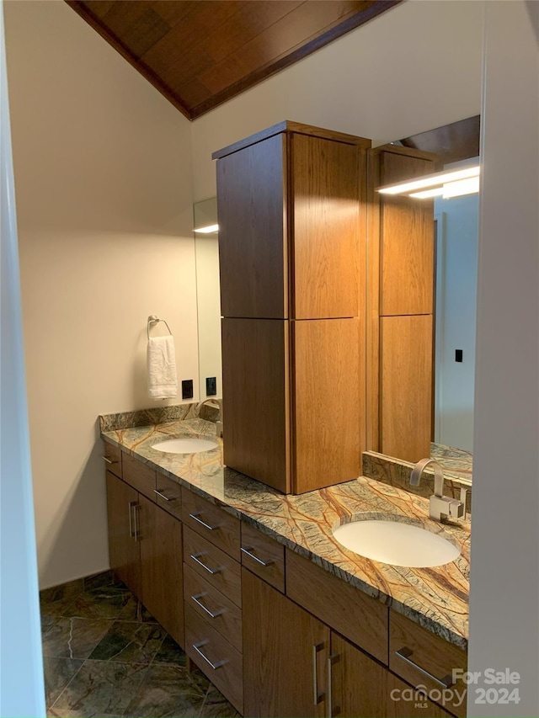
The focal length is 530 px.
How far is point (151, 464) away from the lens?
94.1 inches

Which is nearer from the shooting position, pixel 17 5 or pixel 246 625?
pixel 246 625

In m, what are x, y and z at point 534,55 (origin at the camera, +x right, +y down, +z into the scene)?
(0.31, -0.36, 0.61)

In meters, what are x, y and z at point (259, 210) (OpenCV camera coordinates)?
(-0.04, -0.55, 1.94)

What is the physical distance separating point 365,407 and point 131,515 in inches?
53.1

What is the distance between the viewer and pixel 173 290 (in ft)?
10.3

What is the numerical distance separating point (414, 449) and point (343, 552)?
0.64m

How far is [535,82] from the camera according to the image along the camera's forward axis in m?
0.62

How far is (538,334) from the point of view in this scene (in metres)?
0.62

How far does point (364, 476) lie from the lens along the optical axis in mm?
2141

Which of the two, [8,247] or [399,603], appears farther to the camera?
[399,603]

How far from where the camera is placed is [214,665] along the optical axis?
2.03 metres

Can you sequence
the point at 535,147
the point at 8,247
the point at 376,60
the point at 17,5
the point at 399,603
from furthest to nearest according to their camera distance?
the point at 17,5, the point at 376,60, the point at 399,603, the point at 535,147, the point at 8,247

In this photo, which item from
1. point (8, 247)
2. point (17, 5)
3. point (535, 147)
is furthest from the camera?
point (17, 5)

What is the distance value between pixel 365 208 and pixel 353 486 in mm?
1084

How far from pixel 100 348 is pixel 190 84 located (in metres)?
1.53

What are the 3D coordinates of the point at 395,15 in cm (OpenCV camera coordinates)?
(45, -123, 188)

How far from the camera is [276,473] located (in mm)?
1980

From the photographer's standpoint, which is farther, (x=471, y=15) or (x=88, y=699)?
(x=88, y=699)

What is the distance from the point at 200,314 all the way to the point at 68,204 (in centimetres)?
94

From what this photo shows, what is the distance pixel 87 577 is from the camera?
9.62ft

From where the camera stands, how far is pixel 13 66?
2.56 meters

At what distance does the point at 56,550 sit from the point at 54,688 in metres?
0.80
